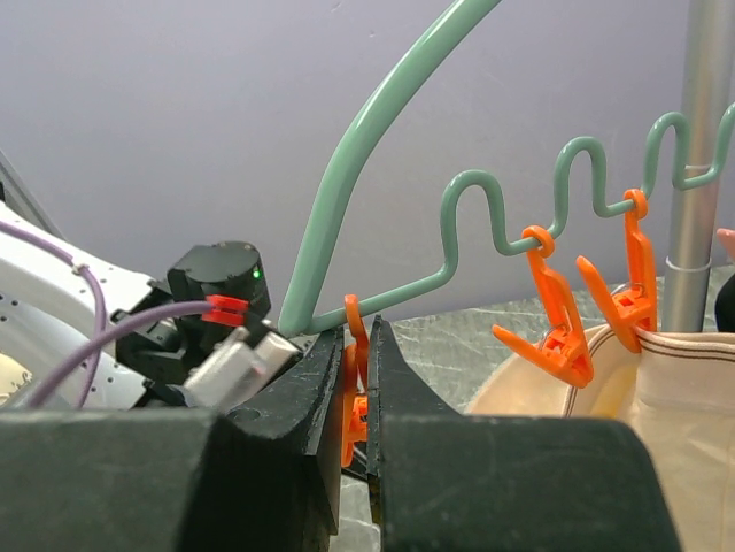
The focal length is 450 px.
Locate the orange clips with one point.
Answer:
(626, 303)

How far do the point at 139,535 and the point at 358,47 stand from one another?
602 mm

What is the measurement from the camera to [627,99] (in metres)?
0.552

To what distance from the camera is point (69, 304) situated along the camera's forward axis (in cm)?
36.2

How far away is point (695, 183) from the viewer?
0.246 meters

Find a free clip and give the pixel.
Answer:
(548, 336)

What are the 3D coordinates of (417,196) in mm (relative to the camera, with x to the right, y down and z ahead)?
(59, -111, 650)

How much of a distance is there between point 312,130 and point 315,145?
0.021m

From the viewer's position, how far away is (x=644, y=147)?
579 millimetres

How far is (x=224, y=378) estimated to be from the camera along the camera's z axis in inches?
10.04

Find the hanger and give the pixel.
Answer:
(379, 127)

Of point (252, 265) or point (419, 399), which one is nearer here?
point (419, 399)

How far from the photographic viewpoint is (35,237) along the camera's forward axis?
14.88 inches

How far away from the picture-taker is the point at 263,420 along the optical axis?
0.231ft

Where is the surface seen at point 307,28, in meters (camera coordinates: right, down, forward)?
(-0.084, -0.298, 0.546)

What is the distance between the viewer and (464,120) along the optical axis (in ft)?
1.927

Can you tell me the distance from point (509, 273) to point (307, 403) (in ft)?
2.129

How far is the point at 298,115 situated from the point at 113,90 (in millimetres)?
257

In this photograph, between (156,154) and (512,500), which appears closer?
(512,500)

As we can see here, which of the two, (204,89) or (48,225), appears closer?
(204,89)
